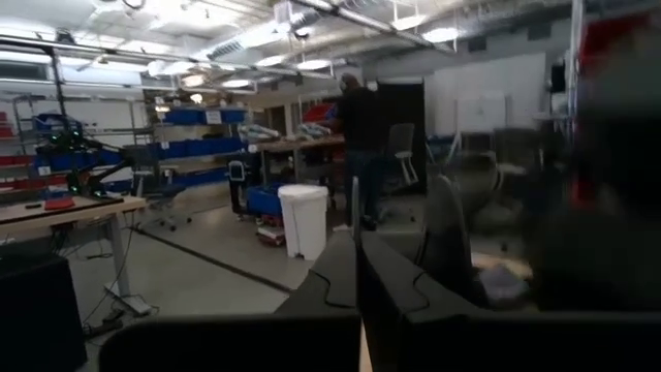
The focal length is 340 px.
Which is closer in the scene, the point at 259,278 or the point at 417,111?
the point at 259,278

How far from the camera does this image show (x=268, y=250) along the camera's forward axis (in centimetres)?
310.0

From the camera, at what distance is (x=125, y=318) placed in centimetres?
204.9

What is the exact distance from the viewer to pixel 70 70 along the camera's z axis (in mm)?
4861

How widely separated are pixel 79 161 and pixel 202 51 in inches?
134.49

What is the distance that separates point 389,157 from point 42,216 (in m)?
2.893

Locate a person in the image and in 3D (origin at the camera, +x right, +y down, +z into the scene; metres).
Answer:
(360,134), at (0.277, -0.529, 3.279)

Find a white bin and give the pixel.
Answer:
(303,219)

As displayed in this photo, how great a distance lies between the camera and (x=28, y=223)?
1622 mm

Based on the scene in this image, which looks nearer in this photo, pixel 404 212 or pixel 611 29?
pixel 611 29

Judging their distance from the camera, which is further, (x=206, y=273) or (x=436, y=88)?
(x=436, y=88)

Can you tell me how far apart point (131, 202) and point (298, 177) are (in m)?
1.810

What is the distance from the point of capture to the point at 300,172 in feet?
11.769

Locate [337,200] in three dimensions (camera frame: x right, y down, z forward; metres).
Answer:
(0.053, 0.139, 3.904)

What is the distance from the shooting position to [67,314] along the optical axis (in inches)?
60.59

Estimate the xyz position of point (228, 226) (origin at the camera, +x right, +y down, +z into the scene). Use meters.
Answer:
(-1.228, 0.447, 3.958)

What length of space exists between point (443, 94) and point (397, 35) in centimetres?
112.8

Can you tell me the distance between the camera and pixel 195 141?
15.272 feet

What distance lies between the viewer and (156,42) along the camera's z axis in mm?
5204
